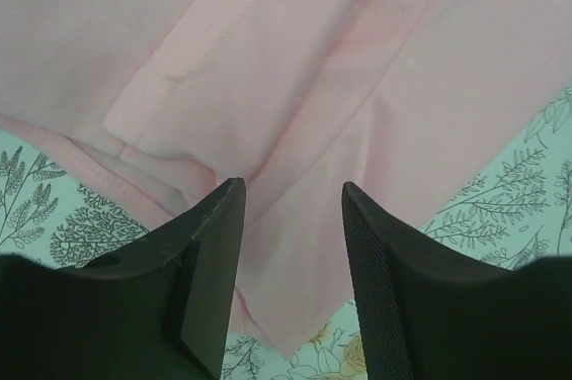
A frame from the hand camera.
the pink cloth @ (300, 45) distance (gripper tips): 7.2 cm
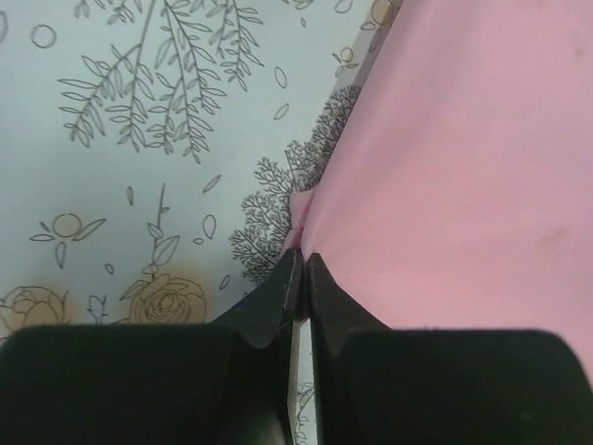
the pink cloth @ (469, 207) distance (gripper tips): 7.8 cm
